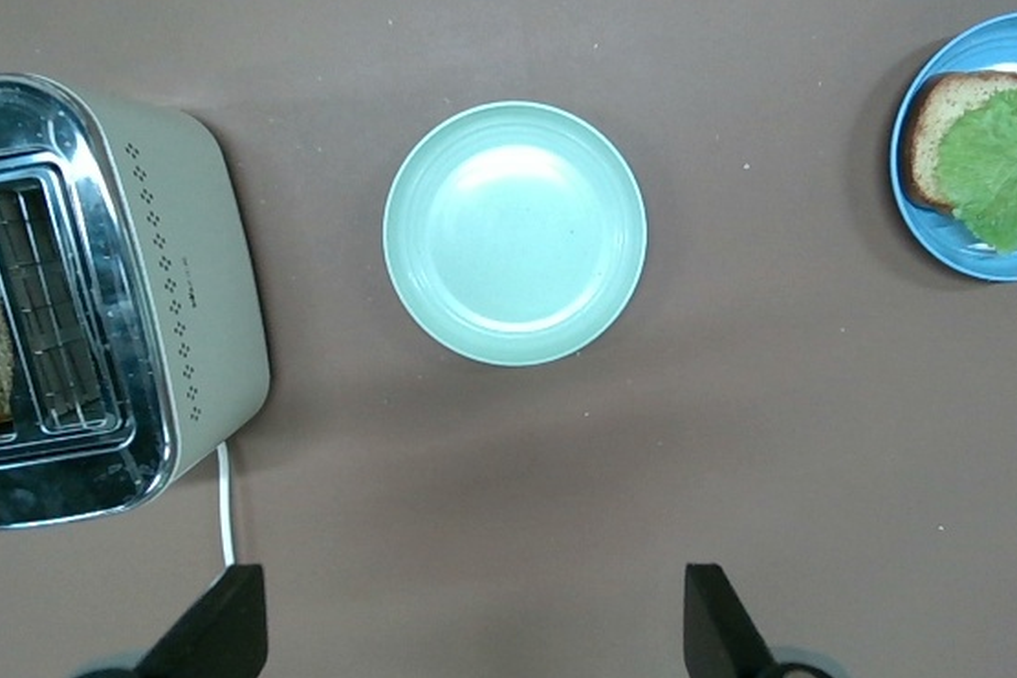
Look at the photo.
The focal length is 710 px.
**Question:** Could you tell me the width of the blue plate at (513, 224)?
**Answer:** 20.0cm

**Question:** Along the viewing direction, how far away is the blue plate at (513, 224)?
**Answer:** 55.5cm

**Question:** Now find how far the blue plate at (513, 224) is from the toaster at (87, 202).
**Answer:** 28.8cm

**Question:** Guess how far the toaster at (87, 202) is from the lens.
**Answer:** 37.5cm

